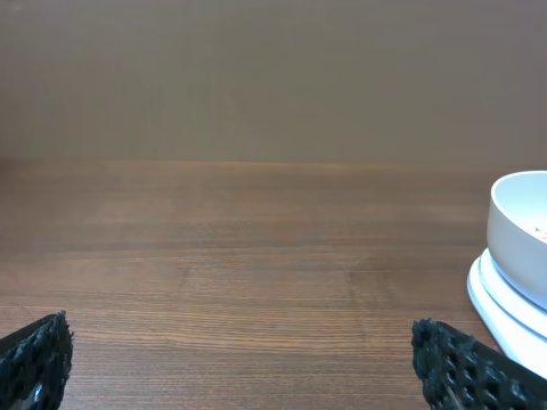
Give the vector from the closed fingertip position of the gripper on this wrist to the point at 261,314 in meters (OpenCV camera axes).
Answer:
(-0.005, 0.063, 0.231)

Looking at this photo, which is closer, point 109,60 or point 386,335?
point 386,335

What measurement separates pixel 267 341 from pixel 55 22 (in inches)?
20.47

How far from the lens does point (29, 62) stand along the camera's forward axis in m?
0.528

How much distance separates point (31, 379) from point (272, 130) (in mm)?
545

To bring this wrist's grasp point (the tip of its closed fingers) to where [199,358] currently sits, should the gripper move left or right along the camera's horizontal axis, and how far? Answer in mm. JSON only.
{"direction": "left", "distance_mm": 51}

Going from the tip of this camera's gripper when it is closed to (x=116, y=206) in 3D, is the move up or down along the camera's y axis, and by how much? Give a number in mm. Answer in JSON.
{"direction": "up", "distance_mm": 32}

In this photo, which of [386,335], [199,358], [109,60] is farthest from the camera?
[109,60]

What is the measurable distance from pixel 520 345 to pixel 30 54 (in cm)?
67.7

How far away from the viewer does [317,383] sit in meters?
0.270

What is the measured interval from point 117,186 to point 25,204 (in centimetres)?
12.0

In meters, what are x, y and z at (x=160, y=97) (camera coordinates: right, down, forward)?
(-0.176, -0.167, 0.563)

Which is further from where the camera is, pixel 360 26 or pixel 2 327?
pixel 360 26

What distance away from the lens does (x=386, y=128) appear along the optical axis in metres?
0.600

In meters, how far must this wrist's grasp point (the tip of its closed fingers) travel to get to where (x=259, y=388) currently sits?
0.195

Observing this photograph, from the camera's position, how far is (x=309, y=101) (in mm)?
574

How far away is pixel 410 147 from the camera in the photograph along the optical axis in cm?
61.8

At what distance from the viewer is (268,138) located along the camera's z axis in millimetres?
603

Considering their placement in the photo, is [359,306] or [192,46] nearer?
[359,306]

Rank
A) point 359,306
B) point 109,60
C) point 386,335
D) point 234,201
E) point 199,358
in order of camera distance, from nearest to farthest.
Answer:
1. point 199,358
2. point 386,335
3. point 359,306
4. point 234,201
5. point 109,60

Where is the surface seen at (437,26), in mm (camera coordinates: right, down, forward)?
(227, -248, 525)

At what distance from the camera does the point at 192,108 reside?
574mm

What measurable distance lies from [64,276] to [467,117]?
602mm

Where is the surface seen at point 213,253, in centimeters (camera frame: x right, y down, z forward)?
(-6.5, 5.3, 39.9)

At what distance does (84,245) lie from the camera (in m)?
0.399

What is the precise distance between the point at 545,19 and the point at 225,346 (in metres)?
0.598

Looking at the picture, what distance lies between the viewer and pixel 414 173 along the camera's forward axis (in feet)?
1.957
